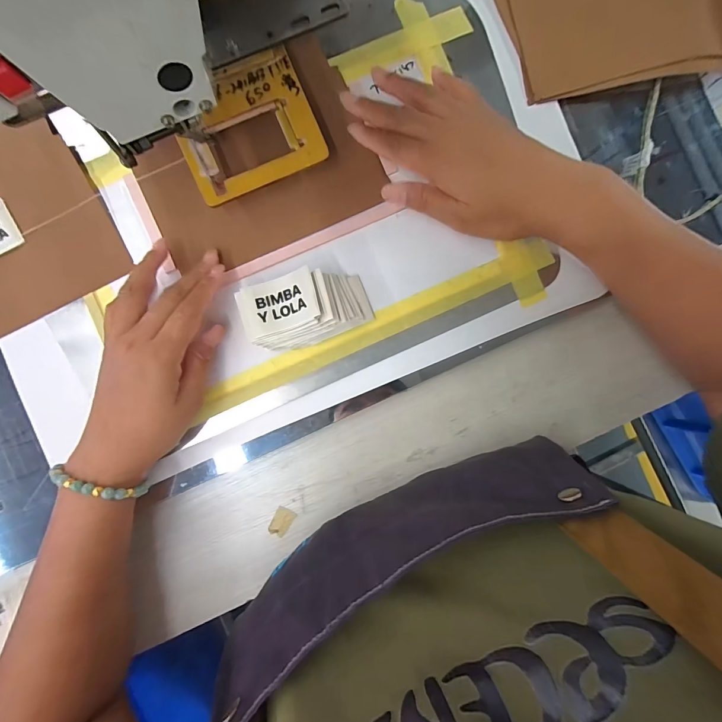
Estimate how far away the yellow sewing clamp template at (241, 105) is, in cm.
27.7
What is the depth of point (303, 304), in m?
0.262
